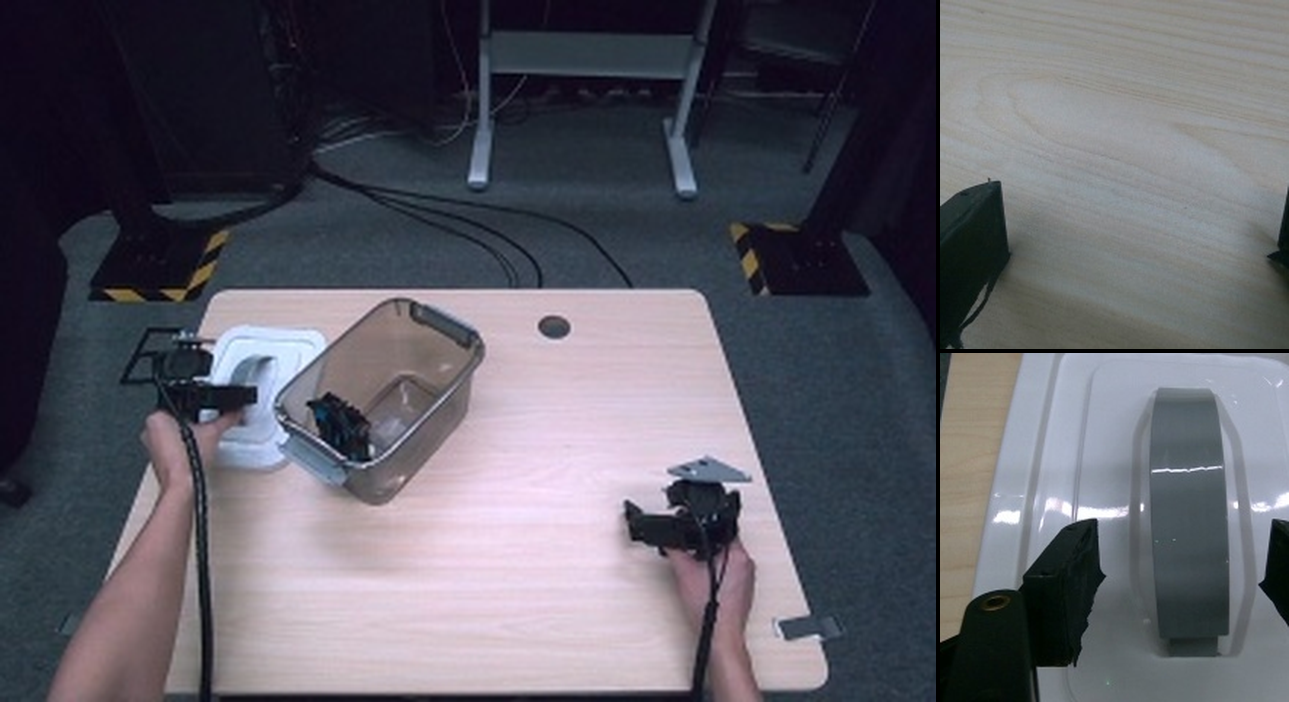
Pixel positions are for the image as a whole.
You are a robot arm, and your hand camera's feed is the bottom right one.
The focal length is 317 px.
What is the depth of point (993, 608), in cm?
6.3
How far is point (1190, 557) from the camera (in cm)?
10.1
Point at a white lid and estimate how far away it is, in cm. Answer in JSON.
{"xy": [1030, 462], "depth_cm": 14.3}
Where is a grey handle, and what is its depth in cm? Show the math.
Position in the image: (1187, 512)
Opposite edges: (1151, 524), (1227, 520)
Size in pixels = √((1227 − 1151)² + (524 − 520)²) = 76 px
Real size ≈ 2.5 cm
Distance = focal length × real size / size in pixels = 317 × 2.5 / 76 = 10.4 cm
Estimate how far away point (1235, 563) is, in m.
0.138
